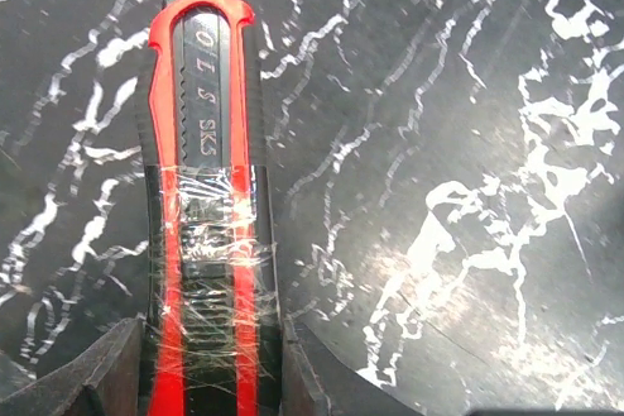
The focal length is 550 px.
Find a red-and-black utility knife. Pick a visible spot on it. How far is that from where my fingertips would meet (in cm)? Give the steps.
Where the fingertips would meet: at (210, 332), depth ≈ 14.9 cm
Red-and-black utility knife: at (210, 369), depth ≈ 13.5 cm
Forward = object depth − fingertip depth = 13.5 − 14.9 = -1.4 cm
Right of the fingertips ≈ 0.1 cm
Down from the fingertips ≈ 0.7 cm
Total distance = √(forward² + right² + down²) = √((-1.4)² + 0.1² + 0.7²) = 1.6 cm
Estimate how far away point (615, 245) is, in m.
0.255
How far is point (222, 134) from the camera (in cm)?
13.6
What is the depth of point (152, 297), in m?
0.137
